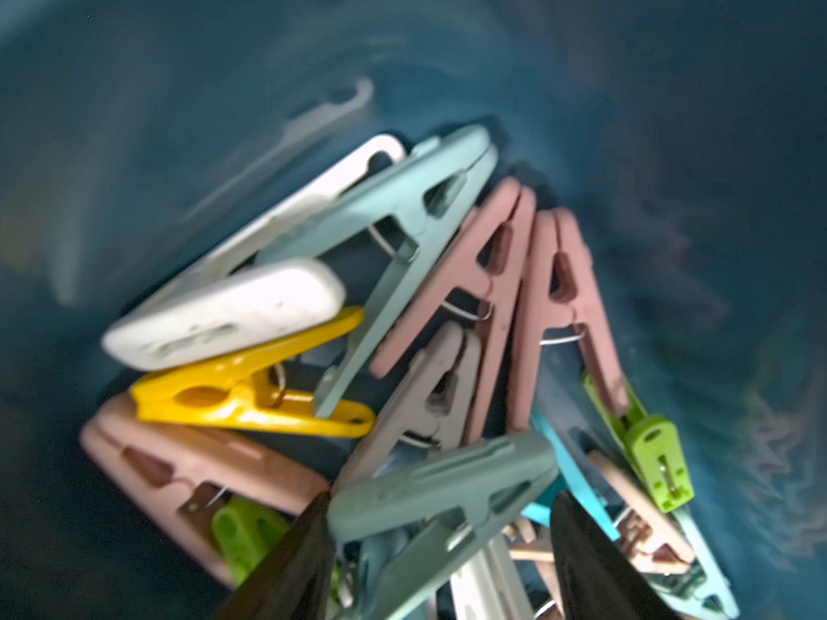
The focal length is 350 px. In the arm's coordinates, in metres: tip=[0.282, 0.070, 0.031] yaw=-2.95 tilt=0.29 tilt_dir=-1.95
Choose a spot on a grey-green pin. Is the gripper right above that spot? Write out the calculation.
Grey-green pin: pixel (475, 473)
Spot straight below the gripper: (442, 510)
Error right in the picture ~ 0.006 m
Error up in the picture ~ 0.016 m
Picture right, in the arm's axes = (cos(yaw), sin(yaw)) = (cos(-2.95), sin(-2.95)) = (-0.982, -0.190)
Picture up, in the arm's axes = (-sin(yaw), cos(yaw)) = (0.190, -0.982)
Move = error right * picture right + error up * picture up = 0.006 * (-0.982, -0.190) + 0.016 * (0.190, -0.982) = (-0.003, -0.017) m
Target = tip + move = (0.282, 0.070) + (-0.003, -0.017) = (0.279, 0.053) m
Distance to move = sqrt((-0.003)**2 + (-0.017)**2) = 0.017 m
Lined up (within 0.02 m)? 0.017 < 0.02, so yes
